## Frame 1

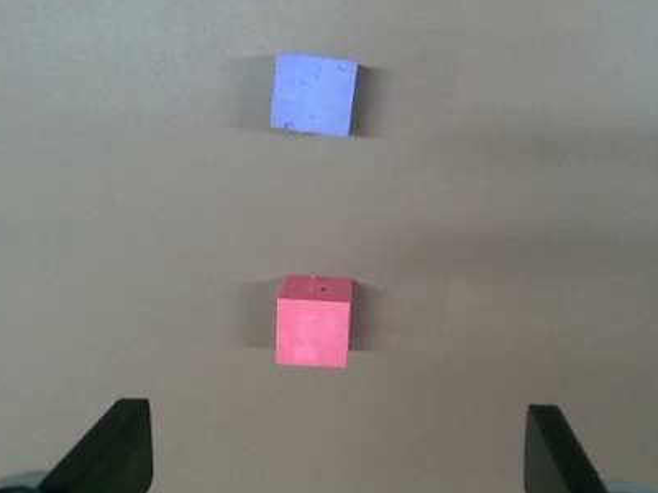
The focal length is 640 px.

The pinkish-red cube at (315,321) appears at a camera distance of 53.8 cm.
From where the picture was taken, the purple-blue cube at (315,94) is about 48.6 cm away.
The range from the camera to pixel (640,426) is 60.7 cm.
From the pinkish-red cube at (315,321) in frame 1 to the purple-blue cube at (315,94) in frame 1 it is 18.7 cm.
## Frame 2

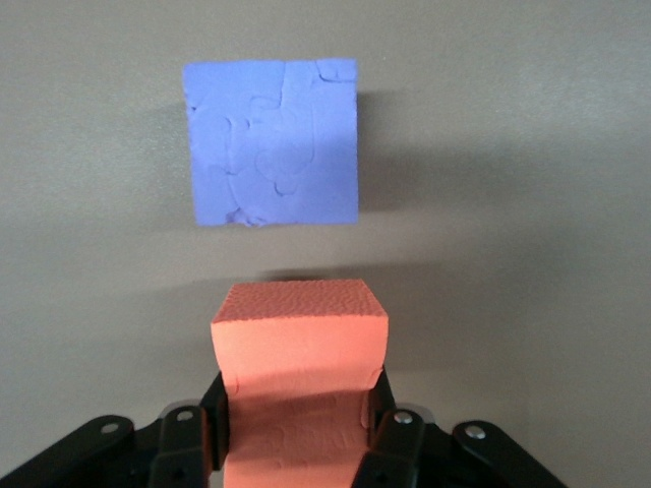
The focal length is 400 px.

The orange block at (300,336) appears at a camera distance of 12.9 cm.
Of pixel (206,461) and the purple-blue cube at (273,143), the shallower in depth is pixel (206,461).
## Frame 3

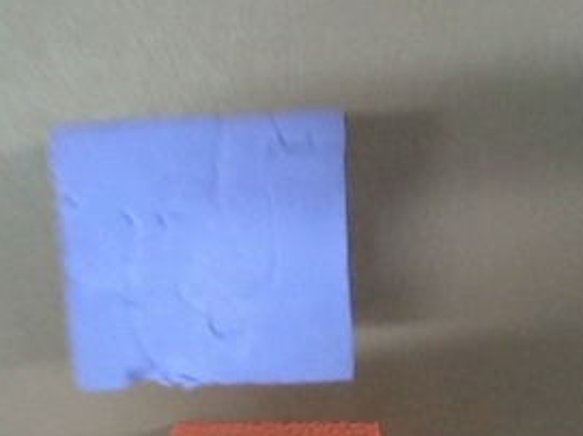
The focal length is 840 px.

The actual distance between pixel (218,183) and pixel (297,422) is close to 9.6 cm.
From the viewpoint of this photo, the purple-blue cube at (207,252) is 18.1 cm away.
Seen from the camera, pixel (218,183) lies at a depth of 17.9 cm.
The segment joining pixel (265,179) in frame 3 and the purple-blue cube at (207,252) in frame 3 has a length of 2.0 cm.
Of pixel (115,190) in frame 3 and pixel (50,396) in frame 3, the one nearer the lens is pixel (115,190) in frame 3.
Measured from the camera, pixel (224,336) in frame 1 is 60.9 cm away.
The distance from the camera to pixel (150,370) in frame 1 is 62.3 cm.
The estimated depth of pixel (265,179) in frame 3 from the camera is 17.8 cm.
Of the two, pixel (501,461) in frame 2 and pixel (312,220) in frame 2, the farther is pixel (312,220) in frame 2.
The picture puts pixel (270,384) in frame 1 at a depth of 61.9 cm.
